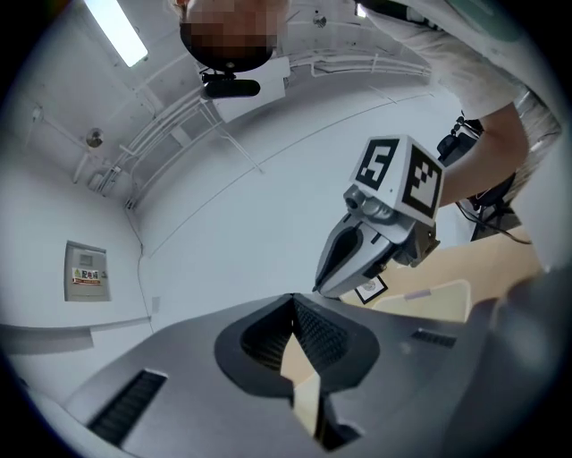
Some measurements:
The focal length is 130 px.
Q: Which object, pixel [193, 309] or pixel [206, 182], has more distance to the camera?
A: pixel [206, 182]
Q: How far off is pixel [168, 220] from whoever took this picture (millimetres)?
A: 1195 millimeters
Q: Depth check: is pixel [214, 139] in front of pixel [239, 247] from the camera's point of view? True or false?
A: false
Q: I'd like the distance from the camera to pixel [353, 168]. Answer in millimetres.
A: 1076 millimeters
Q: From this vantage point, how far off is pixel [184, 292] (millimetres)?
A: 984 millimeters
